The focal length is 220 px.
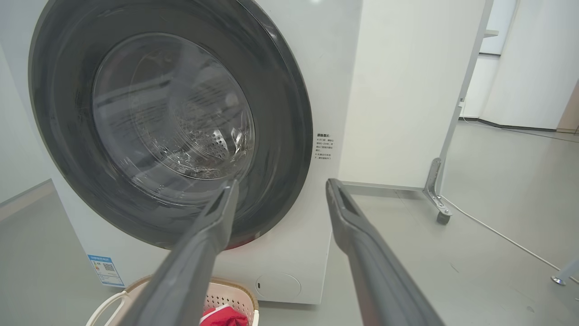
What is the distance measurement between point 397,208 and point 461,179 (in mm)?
649

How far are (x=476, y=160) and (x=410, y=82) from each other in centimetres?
130.3

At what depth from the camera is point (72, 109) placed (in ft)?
1.238

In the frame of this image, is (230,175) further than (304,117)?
Yes

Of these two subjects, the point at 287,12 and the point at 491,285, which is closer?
the point at 287,12

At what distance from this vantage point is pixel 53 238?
0.833 m

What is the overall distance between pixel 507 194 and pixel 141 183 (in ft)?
5.593

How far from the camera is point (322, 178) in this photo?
1.399ft

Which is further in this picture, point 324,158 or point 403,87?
point 403,87

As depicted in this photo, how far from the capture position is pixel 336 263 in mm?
752

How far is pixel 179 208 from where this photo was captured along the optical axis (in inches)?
17.79

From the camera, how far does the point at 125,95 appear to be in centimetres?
40.2

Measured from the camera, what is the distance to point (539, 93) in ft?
7.752

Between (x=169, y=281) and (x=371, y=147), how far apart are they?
3.554 feet

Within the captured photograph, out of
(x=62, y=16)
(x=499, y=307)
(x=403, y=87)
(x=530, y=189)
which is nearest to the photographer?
(x=62, y=16)

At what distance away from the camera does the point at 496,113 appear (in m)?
2.885

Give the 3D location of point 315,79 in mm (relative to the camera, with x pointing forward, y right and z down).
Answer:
(353, 40, -162)

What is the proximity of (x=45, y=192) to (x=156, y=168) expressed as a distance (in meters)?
1.184

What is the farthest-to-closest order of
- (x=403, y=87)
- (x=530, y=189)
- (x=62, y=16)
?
(x=530, y=189) > (x=403, y=87) > (x=62, y=16)

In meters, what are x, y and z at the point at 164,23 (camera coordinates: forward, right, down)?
(0.313, -0.181, -0.227)

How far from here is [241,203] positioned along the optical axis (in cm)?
43.2

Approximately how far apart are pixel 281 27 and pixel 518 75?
12.355 ft

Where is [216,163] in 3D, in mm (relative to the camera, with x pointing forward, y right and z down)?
(464, -153, -37)
